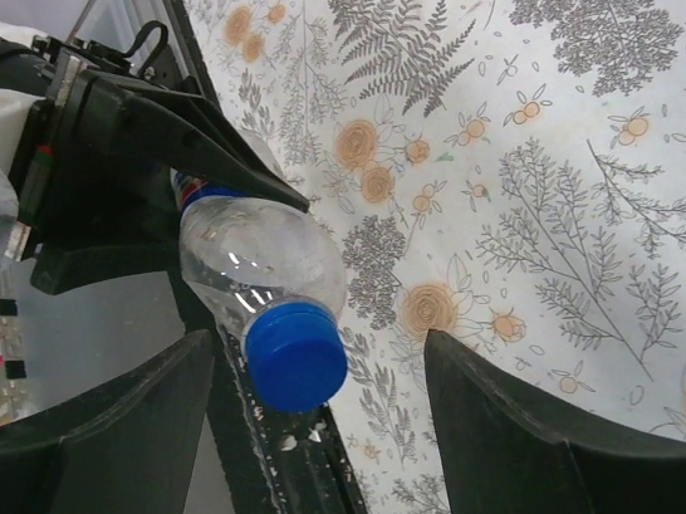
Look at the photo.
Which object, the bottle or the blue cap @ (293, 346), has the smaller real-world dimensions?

The blue cap

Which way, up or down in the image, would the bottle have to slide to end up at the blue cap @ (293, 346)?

Down

